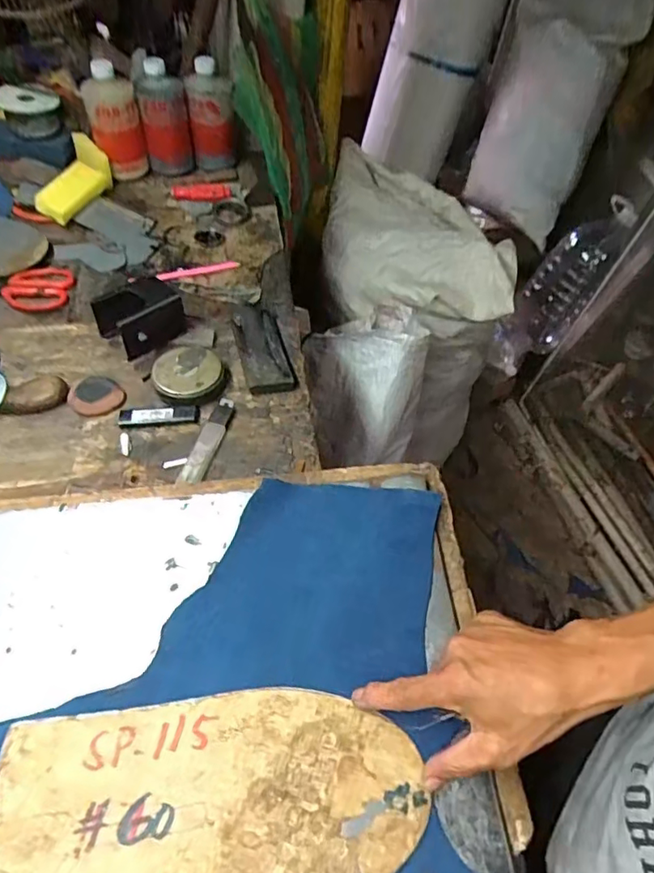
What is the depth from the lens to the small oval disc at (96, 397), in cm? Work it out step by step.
Opposite edges: (68, 397), (126, 397)
Actual size parallel to the image plane ≈ 6.3 cm
Apparent size = 126 - 68 = 58 px
Focal length ≈ 560 px
Depth = focal length × actual size / apparent size = 560 × 6.3 / 58 = 60.8 cm
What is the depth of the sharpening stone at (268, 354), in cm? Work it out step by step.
Opposite edges: (245, 303), (275, 393)
Actual size parallel to the image plane ≈ 11.2 cm
Apparent size = √((275 - 245)² + (393 - 303)²) = 95 px
Depth = focal length × actual size / apparent size = 560 × 11.2 / 95 = 66.0 cm
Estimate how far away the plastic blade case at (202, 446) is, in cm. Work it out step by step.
Opposite edges: (229, 399), (188, 484)
Actual size parallel to the image plane ≈ 9.8 cm
Apparent size = √((229 - 188)² + (484 - 399)²) = 94 px
Depth = focal length × actual size / apparent size = 560 × 9.8 / 94 = 58.4 cm
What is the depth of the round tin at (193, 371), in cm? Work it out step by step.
Opposite edges: (150, 374), (226, 374)
Actual size parallel to the image plane ≈ 8.4 cm
Apparent size = 226 - 150 = 76 px
Depth = focal length × actual size / apparent size = 560 × 8.4 / 76 = 61.9 cm
